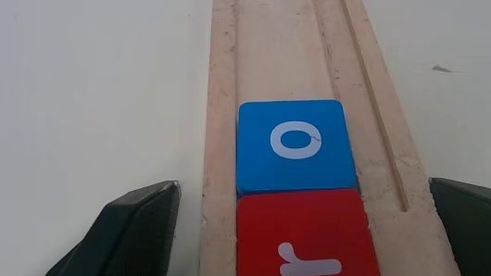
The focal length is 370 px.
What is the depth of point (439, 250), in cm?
8.4
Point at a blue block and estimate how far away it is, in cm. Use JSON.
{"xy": [294, 144], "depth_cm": 9.5}
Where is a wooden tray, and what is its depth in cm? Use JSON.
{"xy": [294, 38], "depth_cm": 13.3}
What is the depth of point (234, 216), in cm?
8.9
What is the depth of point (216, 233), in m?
0.086
